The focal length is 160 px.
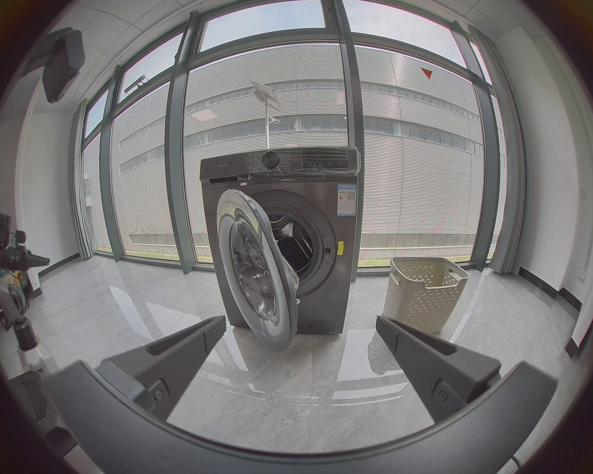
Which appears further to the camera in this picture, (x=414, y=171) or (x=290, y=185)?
(x=414, y=171)

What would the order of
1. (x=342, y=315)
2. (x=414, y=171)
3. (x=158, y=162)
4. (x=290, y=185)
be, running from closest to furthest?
(x=290, y=185), (x=342, y=315), (x=414, y=171), (x=158, y=162)

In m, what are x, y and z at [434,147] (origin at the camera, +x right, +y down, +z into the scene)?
(1.070, -0.697, 0.905)

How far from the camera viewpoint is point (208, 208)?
583 mm

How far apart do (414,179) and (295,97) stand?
1091mm

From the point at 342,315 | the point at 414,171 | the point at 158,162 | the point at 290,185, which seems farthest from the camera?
the point at 158,162

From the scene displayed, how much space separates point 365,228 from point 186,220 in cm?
155.0

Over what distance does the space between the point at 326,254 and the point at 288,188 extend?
278mm

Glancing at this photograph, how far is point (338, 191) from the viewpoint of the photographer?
0.52 metres

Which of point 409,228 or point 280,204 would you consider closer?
point 280,204

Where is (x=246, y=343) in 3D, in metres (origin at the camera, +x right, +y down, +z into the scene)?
(-0.250, 0.524, 0.682)

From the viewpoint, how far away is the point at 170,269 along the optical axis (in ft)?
4.60

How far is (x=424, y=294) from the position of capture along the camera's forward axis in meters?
0.56

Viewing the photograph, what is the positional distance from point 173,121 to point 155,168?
20.75 inches

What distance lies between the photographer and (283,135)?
1.07 meters

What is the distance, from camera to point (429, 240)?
115.2 centimetres

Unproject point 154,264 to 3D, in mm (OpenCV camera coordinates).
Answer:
(-1638, 320, 1459)

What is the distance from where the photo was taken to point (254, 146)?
110.7 centimetres

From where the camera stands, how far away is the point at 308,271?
0.63 meters

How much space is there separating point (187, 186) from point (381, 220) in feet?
5.48

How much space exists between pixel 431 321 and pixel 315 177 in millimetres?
861

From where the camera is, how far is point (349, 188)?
1.696ft
